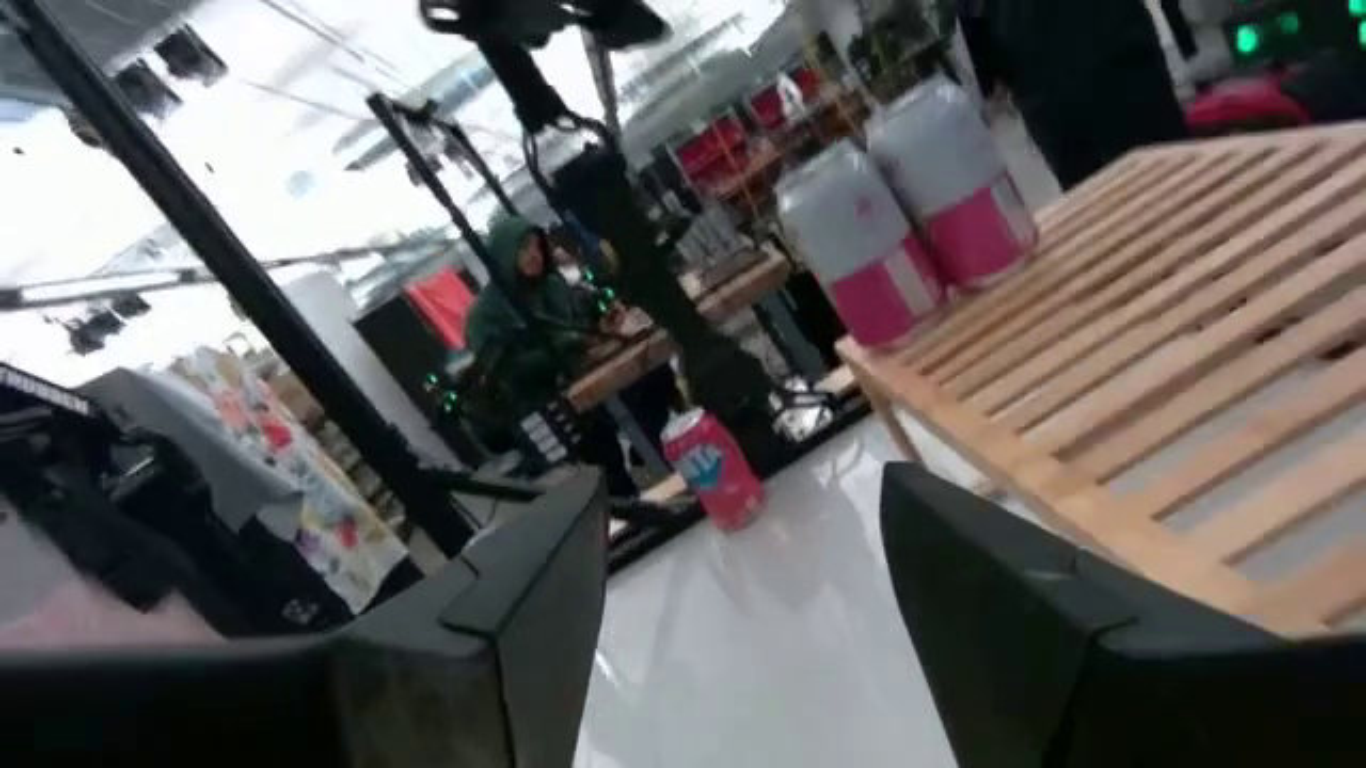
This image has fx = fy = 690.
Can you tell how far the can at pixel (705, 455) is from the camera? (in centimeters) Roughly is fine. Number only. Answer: 72
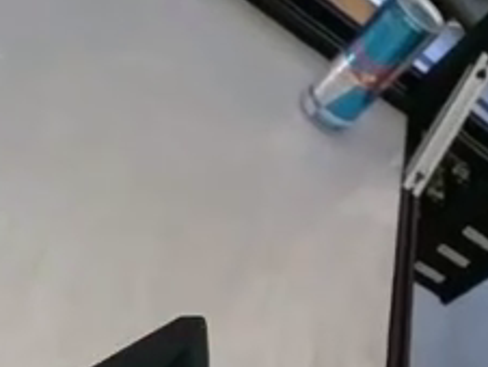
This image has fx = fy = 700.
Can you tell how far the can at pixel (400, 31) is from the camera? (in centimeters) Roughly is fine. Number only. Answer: 56
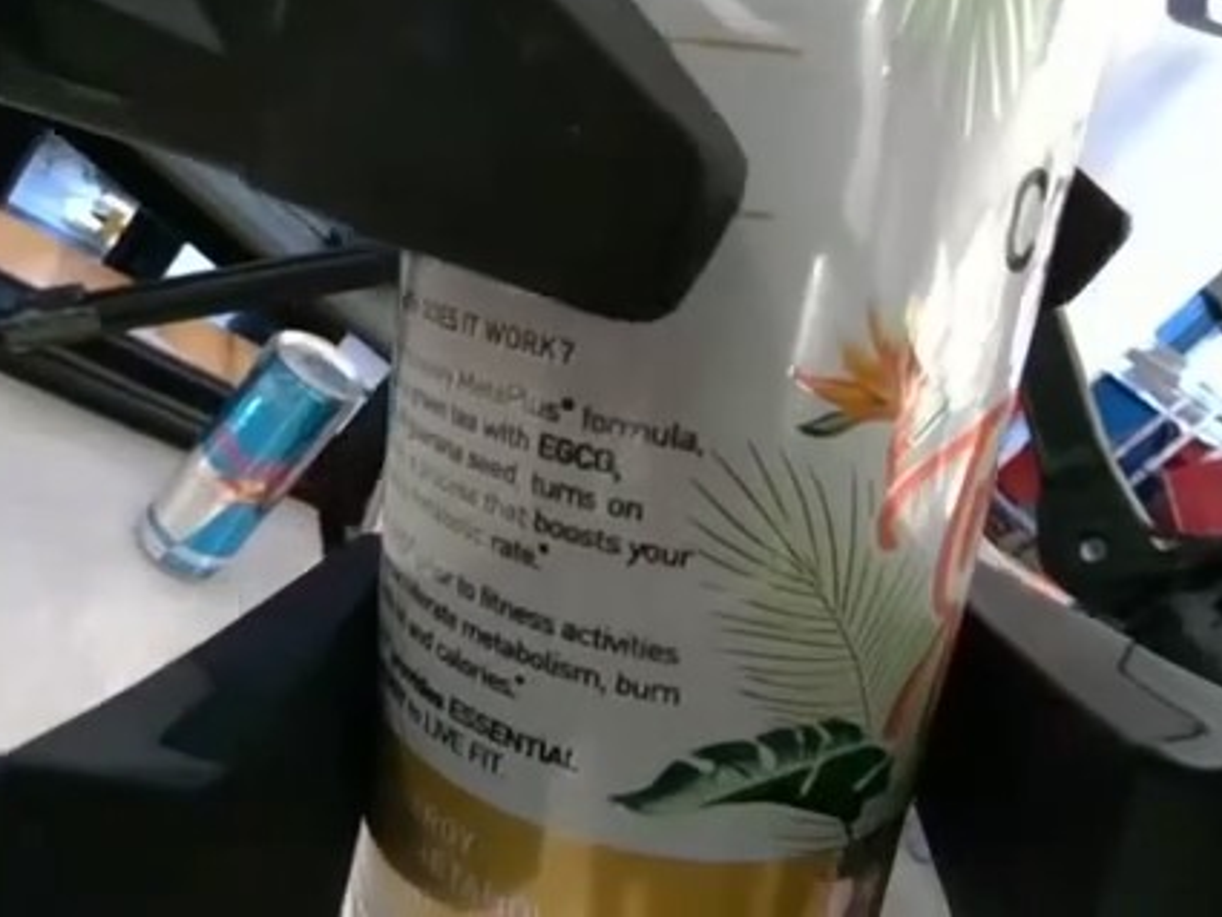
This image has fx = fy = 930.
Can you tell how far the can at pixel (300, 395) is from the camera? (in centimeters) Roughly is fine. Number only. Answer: 45
